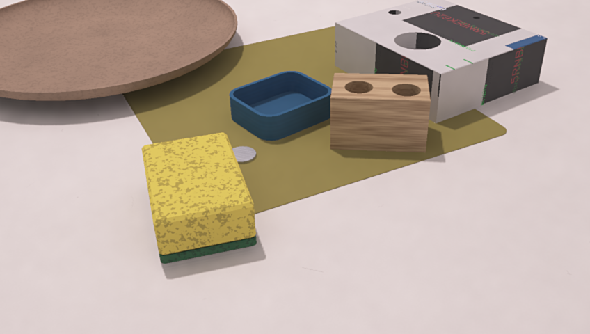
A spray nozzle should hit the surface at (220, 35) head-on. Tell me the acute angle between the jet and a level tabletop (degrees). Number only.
66

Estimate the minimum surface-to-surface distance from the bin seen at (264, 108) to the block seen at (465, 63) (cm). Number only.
5.5

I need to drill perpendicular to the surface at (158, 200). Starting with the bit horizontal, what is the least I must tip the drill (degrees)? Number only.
90

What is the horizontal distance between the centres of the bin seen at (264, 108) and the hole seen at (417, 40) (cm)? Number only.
12.3

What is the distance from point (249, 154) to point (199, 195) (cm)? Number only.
9.9

